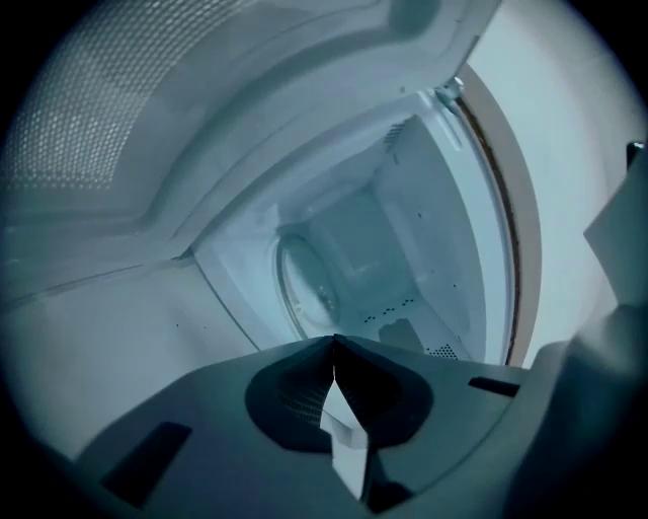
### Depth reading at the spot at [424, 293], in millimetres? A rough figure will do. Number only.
309

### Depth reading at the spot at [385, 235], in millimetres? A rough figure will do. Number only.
311

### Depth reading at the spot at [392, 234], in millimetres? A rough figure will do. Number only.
307

